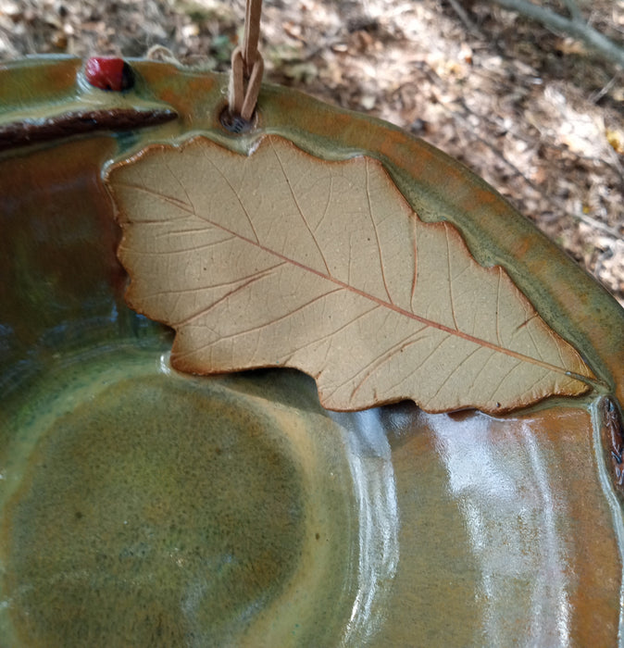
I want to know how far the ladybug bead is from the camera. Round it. 7 inches
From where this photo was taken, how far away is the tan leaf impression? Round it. 8 inches
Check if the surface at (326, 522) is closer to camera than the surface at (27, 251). no
